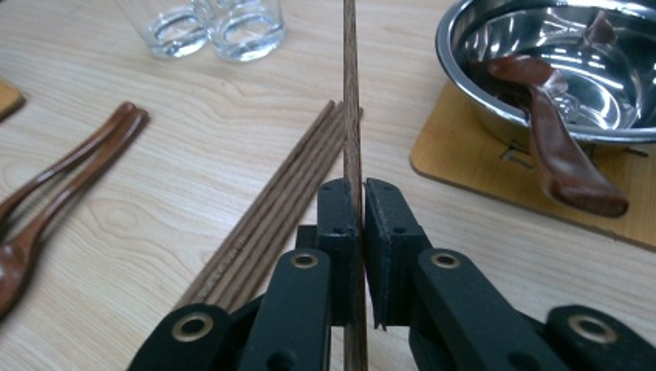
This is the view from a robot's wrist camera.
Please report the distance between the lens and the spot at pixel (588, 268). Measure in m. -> About 0.149 metres
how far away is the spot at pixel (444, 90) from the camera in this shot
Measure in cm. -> About 21.9 centimetres
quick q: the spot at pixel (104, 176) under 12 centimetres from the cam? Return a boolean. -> False
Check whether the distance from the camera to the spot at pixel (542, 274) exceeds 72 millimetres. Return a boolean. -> True
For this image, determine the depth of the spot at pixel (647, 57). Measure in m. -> About 0.180 metres
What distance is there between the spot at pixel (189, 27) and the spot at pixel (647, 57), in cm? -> About 33.2 centimetres
